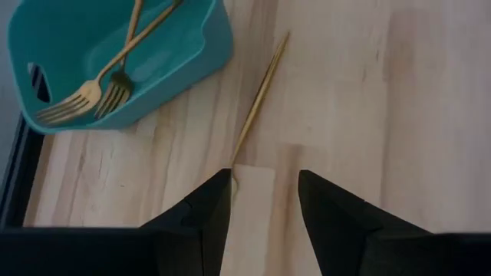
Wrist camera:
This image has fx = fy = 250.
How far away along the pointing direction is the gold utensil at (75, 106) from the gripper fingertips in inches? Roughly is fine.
5
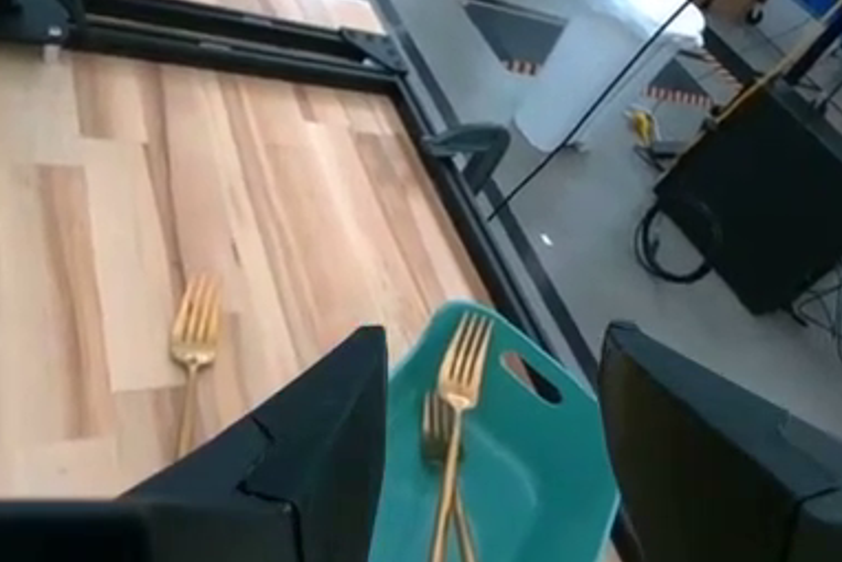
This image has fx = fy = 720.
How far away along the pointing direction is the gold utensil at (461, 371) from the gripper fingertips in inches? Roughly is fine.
11
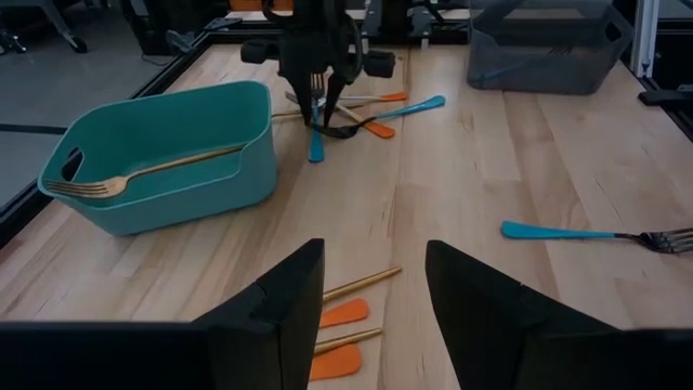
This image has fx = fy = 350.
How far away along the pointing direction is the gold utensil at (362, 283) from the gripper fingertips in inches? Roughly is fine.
6
